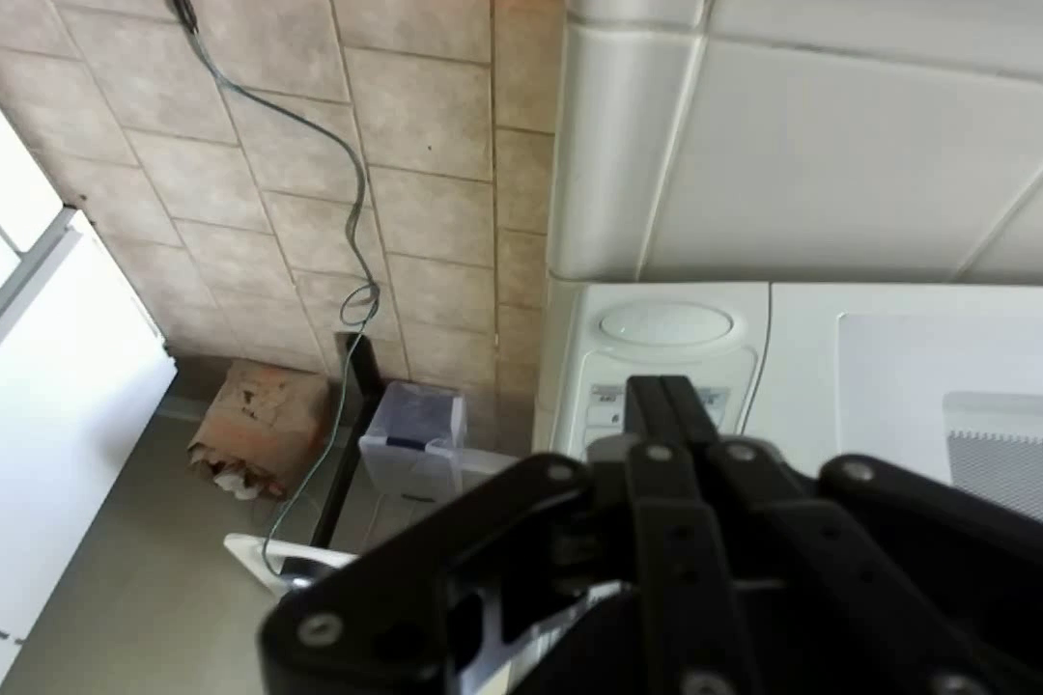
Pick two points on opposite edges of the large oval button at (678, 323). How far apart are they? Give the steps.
Actual size ≈ 6.4 cm
Edge pixels: (600, 323), (732, 323)
Size in the image = 732 - 600 = 132 px
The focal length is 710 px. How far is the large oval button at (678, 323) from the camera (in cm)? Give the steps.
Distance = focal length · actual size / size in the image = 710 · 6.4 / 132 = 34.4 cm
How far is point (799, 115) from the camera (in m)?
0.295
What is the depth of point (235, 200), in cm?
184.8
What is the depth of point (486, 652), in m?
0.104
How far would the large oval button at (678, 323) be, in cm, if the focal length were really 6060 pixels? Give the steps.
Distance = focal length · actual size / size in the image = 6060 · 6.4 / 132 = 293.8 cm
